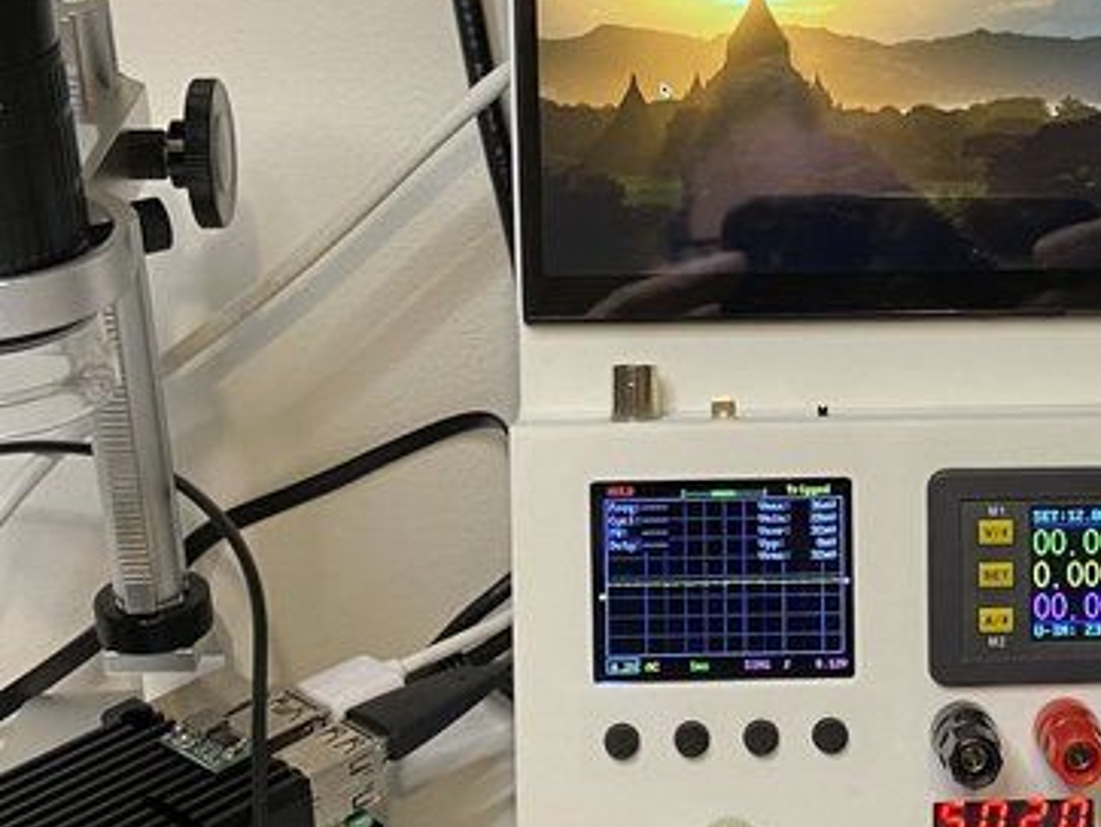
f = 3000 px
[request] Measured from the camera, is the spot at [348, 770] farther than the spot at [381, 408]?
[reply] no
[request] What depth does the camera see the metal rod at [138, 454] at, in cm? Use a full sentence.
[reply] From the viewpoint of this photo, the metal rod at [138, 454] is 62.9cm away.
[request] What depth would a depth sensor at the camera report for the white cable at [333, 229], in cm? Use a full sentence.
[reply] The estimated depth of the white cable at [333, 229] from the camera is 67.8cm.
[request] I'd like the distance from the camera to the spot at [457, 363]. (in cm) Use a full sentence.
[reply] In camera coordinates, the spot at [457, 363] has a depth of 70.6cm.
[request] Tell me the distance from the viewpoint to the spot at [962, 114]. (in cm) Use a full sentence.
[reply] The spot at [962, 114] sits 58.5cm from the camera.
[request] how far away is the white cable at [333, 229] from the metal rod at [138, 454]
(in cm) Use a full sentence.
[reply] Taking depth into account, the metal rod at [138, 454] and the white cable at [333, 229] are 7.6cm apart.
